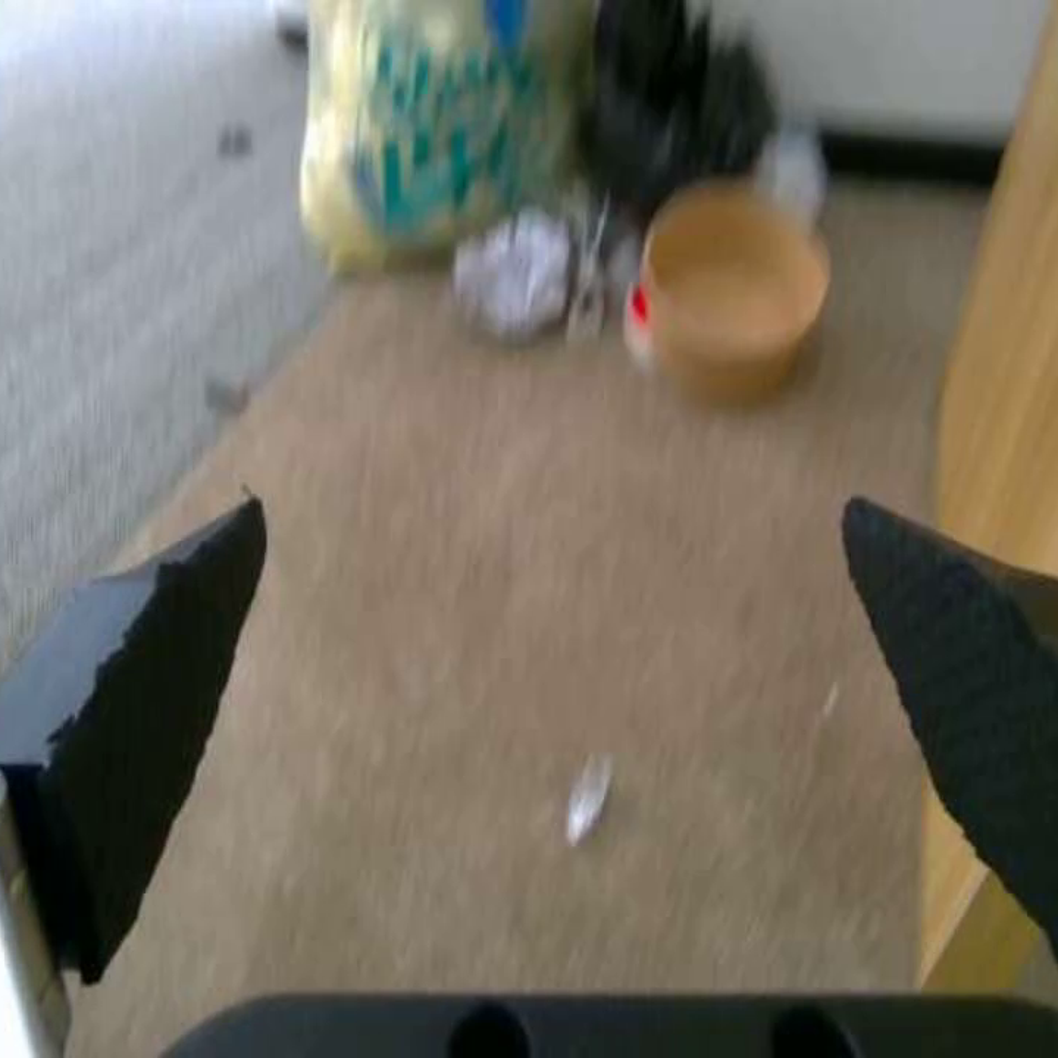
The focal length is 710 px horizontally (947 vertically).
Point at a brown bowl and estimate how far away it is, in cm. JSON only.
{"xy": [735, 288], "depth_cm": 59.0}
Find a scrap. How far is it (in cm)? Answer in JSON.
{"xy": [589, 800], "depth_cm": 38.2}
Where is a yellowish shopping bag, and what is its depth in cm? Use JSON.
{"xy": [438, 125], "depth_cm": 66.0}
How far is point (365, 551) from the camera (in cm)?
51.2
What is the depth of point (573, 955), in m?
0.339
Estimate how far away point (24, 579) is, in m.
0.536
